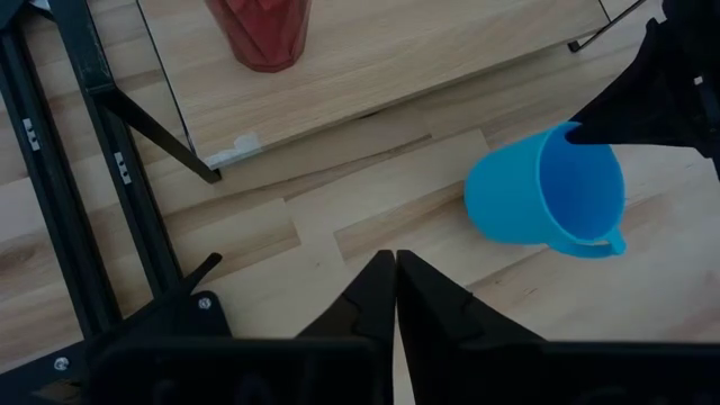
(1) gripper aperture needed for the blue cup @ (554, 197), in inches? No need to be exact.
Solution: From the image, the width of the blue cup @ (554, 197) is estimated at 3in.
